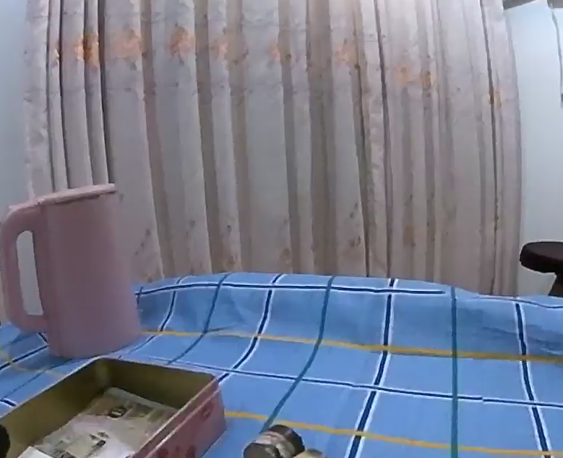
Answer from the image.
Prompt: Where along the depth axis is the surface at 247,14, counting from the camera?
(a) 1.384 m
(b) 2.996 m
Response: a

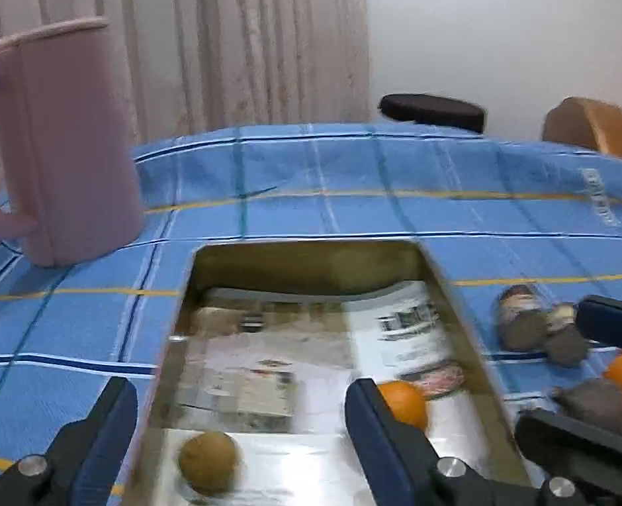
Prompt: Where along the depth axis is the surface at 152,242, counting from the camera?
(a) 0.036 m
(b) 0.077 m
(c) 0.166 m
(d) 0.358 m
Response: d

